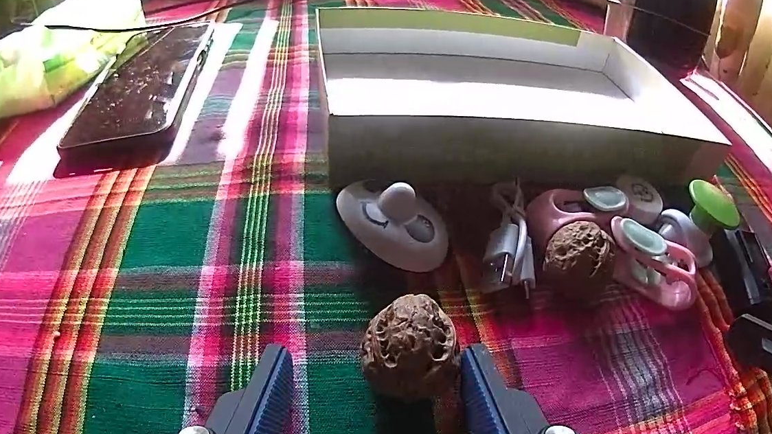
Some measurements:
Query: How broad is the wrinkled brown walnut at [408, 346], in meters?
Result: Around 0.027 m
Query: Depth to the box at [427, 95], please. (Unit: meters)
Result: Around 0.237 m
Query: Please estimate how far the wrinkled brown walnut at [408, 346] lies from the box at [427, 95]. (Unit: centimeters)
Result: Around 17.3 cm
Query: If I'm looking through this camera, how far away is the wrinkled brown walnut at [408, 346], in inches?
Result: Around 4.3 in
